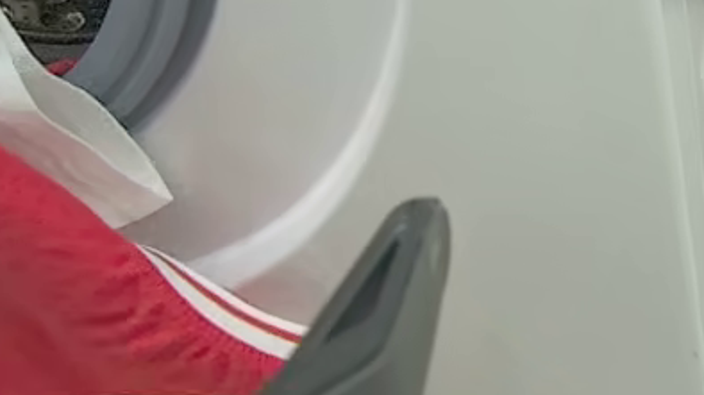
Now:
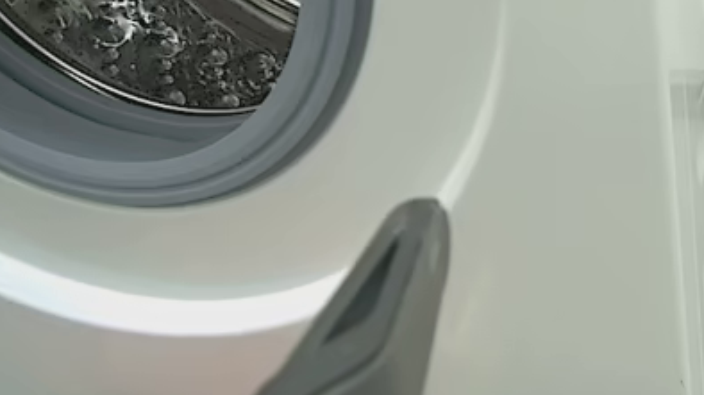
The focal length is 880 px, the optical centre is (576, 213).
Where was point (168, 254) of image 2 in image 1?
hidden
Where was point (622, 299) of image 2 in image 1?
[608, 256]
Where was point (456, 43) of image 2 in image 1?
out of view
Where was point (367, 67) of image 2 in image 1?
out of view
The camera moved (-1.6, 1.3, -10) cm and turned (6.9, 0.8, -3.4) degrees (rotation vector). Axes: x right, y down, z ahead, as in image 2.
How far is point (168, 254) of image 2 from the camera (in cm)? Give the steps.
Match in image 1: hidden, so can't triangulate
Estimated depth ≈ 46.2 cm
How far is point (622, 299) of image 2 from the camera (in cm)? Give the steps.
Match in image 1: (608, 256)
Lens distortion: small
Without the rotation = (608, 256) rotated by (-6.9, -0.8, 3.4) degrees = (590, 365)
Shift in y = 365 − 299 = 66 px
Pixels from centre = 365 − 213 = 152 px
Depth = (focal length × move down − pixels from centre × move ahead) ÷ shift = (880 × 1.3 − 152 × (-10)) ÷ 66 = (1144 − (-1520)) ÷ 66 = 2664 ÷ 66 = 40.4 cm
